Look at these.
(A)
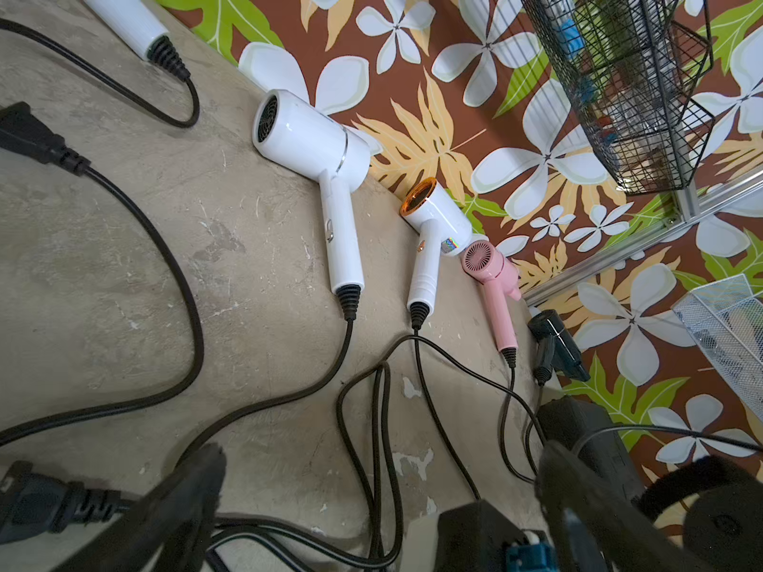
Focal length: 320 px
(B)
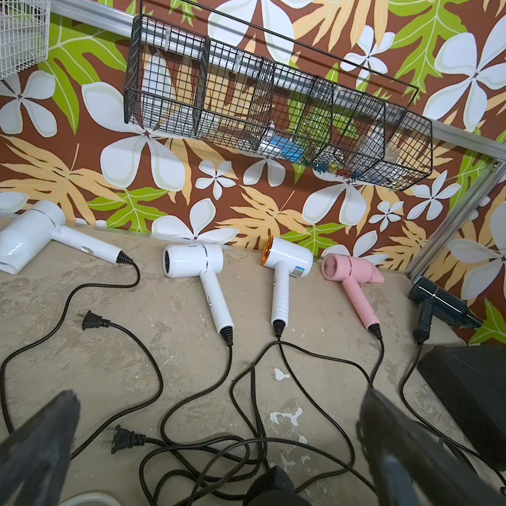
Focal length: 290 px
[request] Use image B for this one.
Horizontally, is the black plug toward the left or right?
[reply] Left.
